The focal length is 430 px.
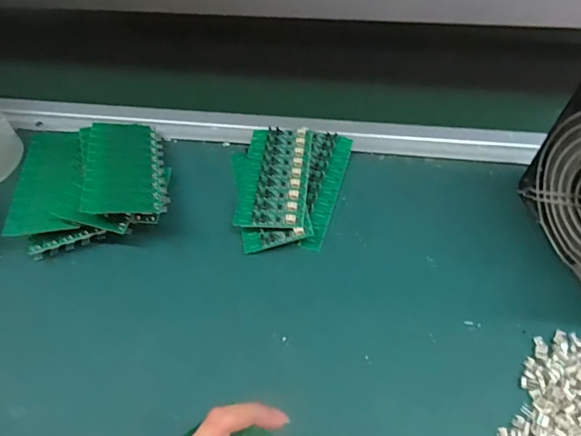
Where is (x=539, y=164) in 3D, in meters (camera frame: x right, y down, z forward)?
(0.217, -0.047, 0.371)

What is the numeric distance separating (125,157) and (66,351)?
20.8cm

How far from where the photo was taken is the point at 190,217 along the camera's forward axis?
414 mm

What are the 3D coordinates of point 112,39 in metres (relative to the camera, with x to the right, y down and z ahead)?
(-0.297, -0.298, 0.709)

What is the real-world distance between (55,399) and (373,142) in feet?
1.395

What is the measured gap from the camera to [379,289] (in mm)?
359

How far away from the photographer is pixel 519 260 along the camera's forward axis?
1.221ft

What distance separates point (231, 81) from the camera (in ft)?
3.148

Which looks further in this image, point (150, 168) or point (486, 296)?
point (150, 168)

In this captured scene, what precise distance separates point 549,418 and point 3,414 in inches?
19.05

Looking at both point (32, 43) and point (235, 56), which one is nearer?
point (32, 43)

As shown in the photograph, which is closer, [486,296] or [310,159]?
[486,296]

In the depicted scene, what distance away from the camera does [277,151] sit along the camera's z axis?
1.402 ft

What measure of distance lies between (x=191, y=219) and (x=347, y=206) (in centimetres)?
15.2

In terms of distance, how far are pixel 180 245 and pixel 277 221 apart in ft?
0.352

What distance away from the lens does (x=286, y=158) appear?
1.385 feet

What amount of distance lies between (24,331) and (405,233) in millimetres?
374

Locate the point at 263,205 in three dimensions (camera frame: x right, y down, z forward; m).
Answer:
(-0.025, -0.011, 0.387)

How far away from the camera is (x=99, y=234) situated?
0.385 meters

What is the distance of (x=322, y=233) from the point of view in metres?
0.391

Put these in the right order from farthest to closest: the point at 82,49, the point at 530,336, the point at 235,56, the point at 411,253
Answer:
the point at 235,56, the point at 82,49, the point at 411,253, the point at 530,336

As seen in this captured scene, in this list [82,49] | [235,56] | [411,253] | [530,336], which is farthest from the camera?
[235,56]

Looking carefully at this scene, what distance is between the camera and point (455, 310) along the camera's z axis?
13.60 inches
